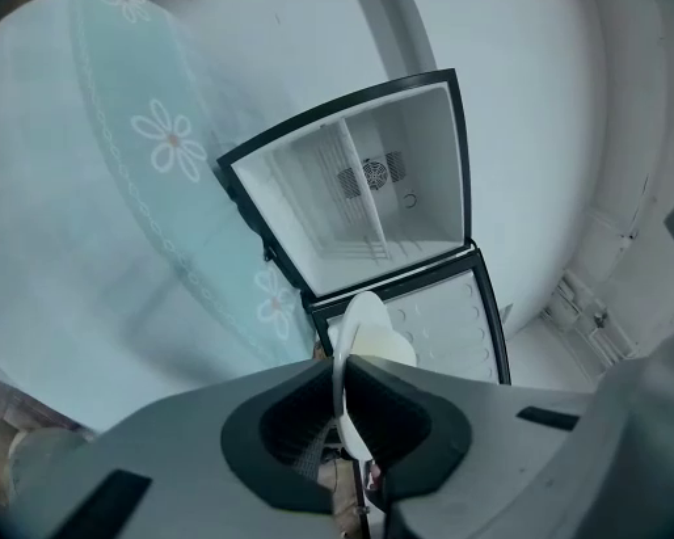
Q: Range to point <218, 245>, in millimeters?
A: Approximately 288 millimeters.
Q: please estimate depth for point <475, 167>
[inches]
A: Approximately 30.1 inches.
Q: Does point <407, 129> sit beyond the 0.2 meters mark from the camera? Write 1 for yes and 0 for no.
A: 1
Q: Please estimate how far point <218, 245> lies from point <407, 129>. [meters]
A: Approximately 0.522 meters.
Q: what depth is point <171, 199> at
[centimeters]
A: Approximately 21.4 centimeters.
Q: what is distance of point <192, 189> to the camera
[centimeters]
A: Approximately 25.5 centimeters.
